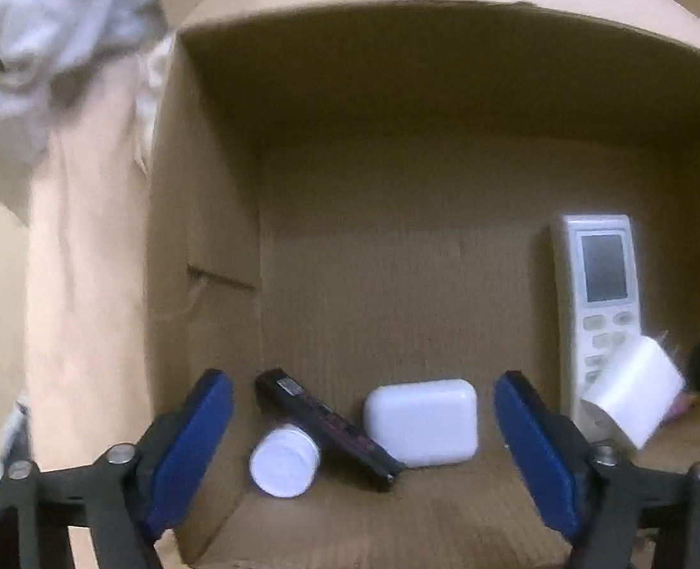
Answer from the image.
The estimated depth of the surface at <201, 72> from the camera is 0.124 m.
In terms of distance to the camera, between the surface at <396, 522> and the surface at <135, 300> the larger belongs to the surface at <135, 300>.
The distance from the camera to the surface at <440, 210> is 0.196 m.
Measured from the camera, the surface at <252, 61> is 0.126 m away.
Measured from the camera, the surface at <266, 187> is 0.203 m away.
